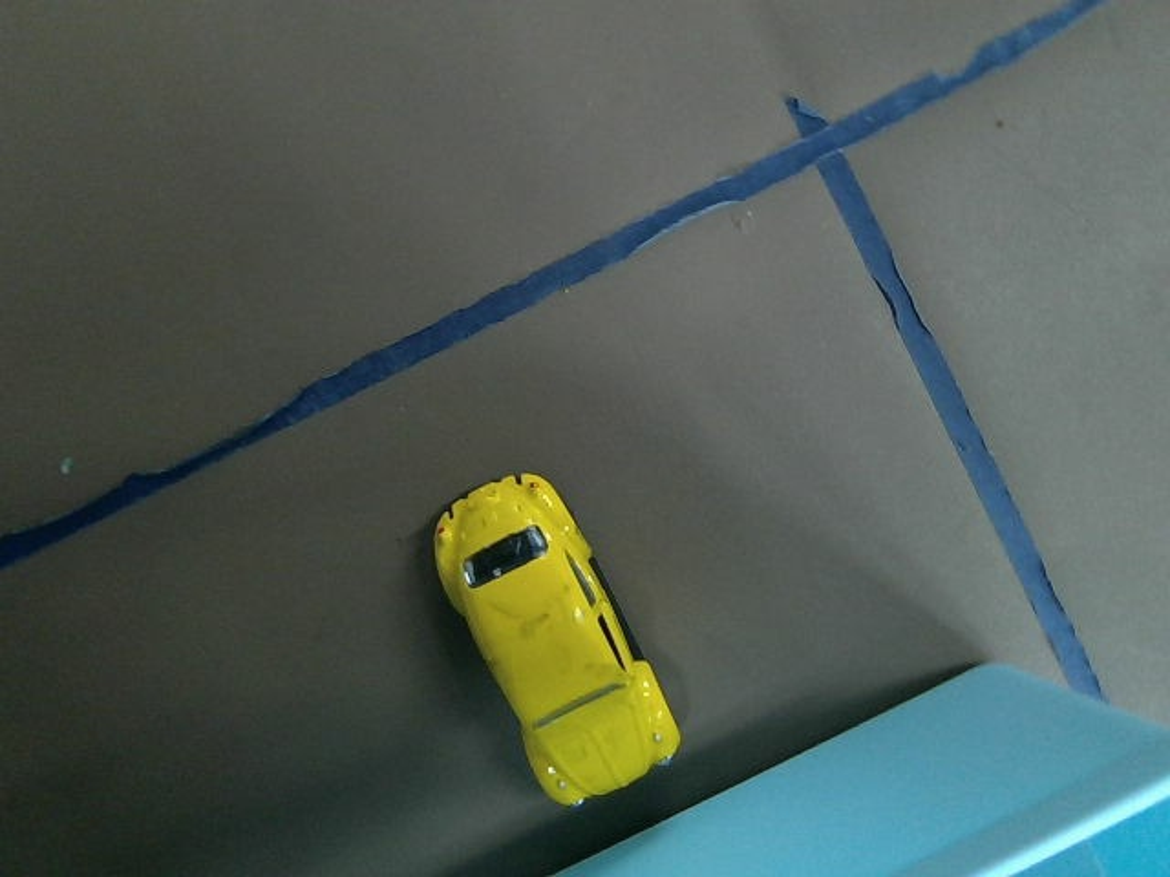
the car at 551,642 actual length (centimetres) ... 10.2
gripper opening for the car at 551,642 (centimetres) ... 4.2
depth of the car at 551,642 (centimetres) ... 24.6
